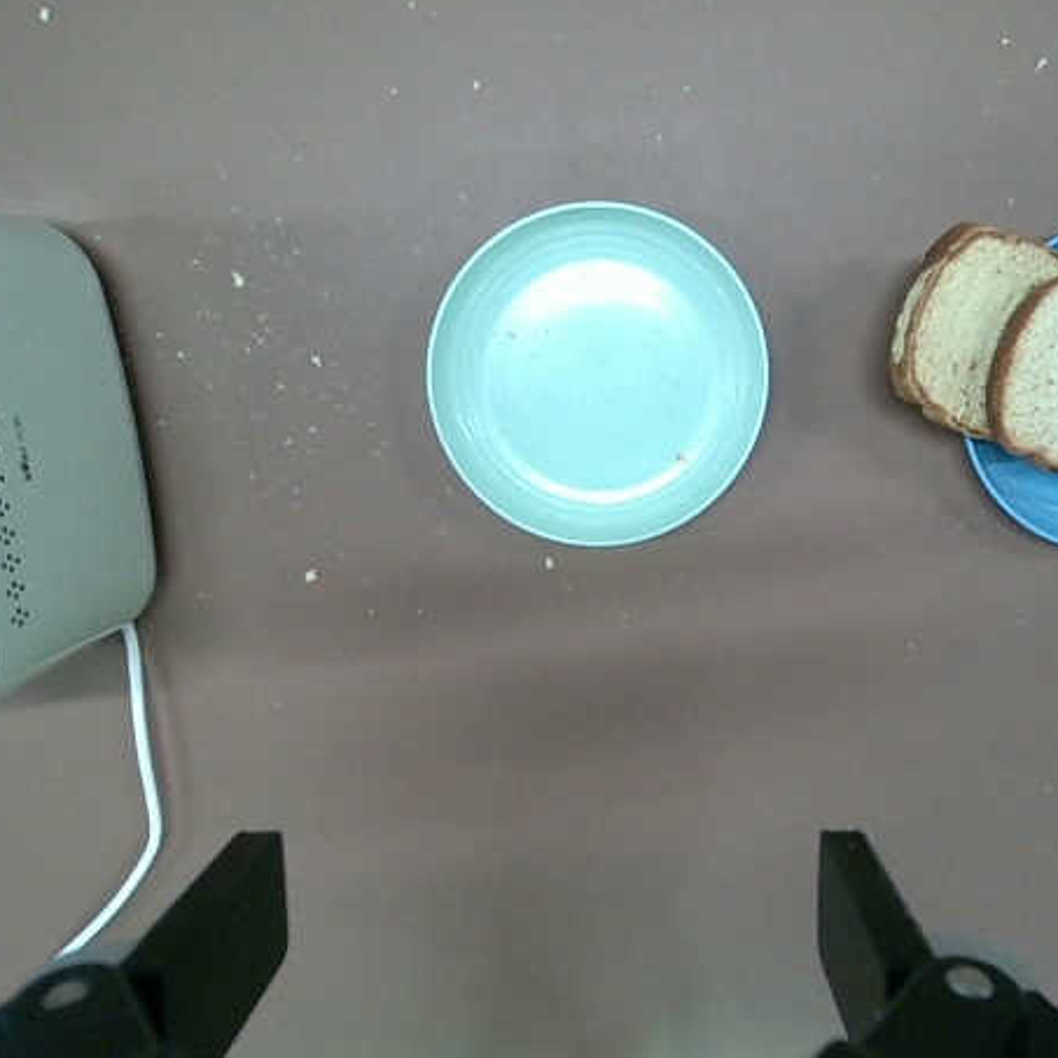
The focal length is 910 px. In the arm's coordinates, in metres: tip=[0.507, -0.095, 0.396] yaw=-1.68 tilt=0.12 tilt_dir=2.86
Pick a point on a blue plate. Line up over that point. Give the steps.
Blue plate: at (596, 344)
Going straight down, the gripper lands at: (609, 473)
Offset right in the picture ≈ -0.007 m
Offset up in the picture ≈ 0.078 m
Picture right, in the arm's axes = (cos(yaw), sin(yaw)) = (cos(-1.68), sin(-1.68)) = (-0.109, -0.994)
Picture up, in the arm's axes = (-sin(yaw), cos(yaw)) = (0.994, -0.109)
Move = offset right × picture right + offset up × picture up = -0.007 × (-0.109, -0.994) + 0.078 × (0.994, -0.109) = (0.078, -0.002) m
Goal = tip + move = (0.507, -0.095) + (0.078, -0.002) = (0.585, -0.097) m
Length of the move = √(0.078² + (-0.002)²) = 0.078 m
Lined up to begin with (within 0.02 m)? 0.078 ≥ 0.02, so no
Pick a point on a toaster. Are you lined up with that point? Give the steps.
Toaster: at (5, 543)
Going straight down, the gripper lands at: (609, 473)
Offset right in the picture ≈ -0.275 m
Offset up in the picture ≈ -0.002 m
Picture right, in the arm's axes = (cos(yaw), sin(yaw)) = (cos(-1.68), sin(-1.68)) = (-0.109, -0.994)
Picture up, in the arm's axes = (-sin(yaw), cos(yaw)) = (0.994, -0.109)
Move = offset right × picture right + offset up × picture up = -0.275 × (-0.109, -0.994) + (-0.002) × (0.994, -0.109) = (0.028, 0.274) m
Goal = tip + move = (0.507, -0.095) + (0.028, 0.274) = (0.535, 0.179) m
Length of the move = √(0.028² + 0.274²) = 0.275 m
Lined up (within 0.02 m)? 0.275 ≥ 0.02, so no
